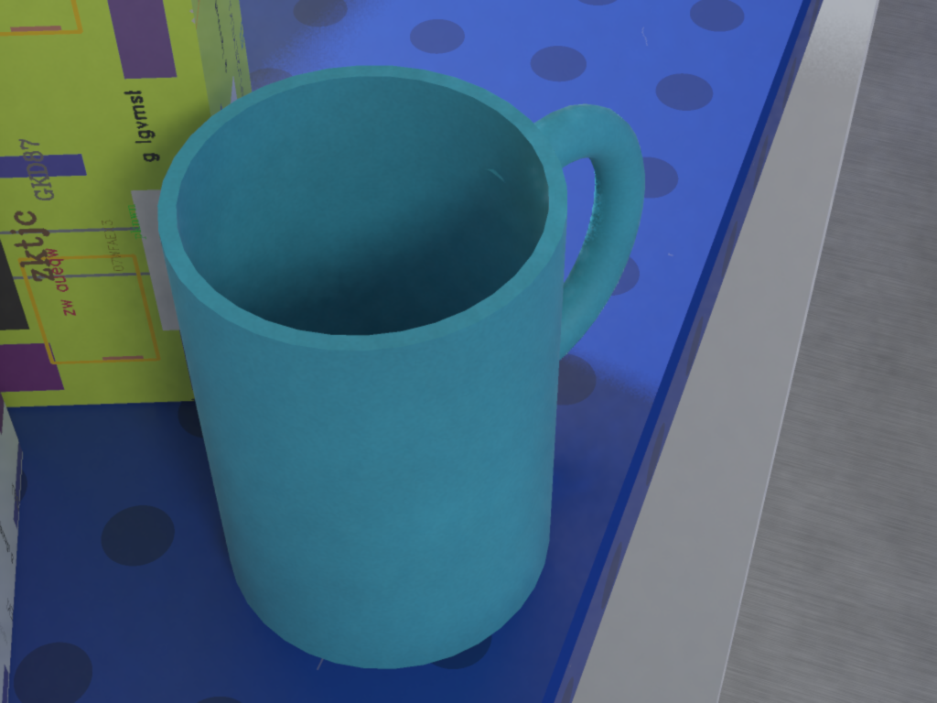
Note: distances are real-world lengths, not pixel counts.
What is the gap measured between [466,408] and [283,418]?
0.096 feet

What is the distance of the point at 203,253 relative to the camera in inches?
10.96

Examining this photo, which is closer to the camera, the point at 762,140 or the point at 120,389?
the point at 120,389

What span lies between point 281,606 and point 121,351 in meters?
0.071

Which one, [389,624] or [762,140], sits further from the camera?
[762,140]

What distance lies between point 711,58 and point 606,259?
0.412ft

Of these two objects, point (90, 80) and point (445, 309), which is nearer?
point (90, 80)

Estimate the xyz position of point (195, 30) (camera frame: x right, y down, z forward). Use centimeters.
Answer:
(-4.7, -5.5, 27.5)

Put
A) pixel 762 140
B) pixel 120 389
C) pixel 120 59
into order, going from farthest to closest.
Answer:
pixel 762 140 > pixel 120 389 > pixel 120 59

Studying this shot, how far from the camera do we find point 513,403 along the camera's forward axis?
0.264m

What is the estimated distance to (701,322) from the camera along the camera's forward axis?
387mm

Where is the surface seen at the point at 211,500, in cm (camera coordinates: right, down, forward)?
(-5.4, 3.1, 33.5)

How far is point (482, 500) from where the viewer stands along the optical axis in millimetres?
277

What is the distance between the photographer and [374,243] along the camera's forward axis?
31.0 centimetres

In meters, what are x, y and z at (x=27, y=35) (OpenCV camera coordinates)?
(-0.076, -0.055, 0.275)

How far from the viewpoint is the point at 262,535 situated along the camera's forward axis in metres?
0.286

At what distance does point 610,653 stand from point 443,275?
0.751m

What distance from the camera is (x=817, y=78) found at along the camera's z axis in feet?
2.114

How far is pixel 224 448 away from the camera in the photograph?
275mm

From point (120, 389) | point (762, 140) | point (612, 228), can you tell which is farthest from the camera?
point (762, 140)

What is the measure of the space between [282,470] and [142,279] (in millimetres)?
75

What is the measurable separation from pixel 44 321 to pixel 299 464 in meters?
0.095

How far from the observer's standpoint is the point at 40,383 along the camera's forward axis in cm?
34.5
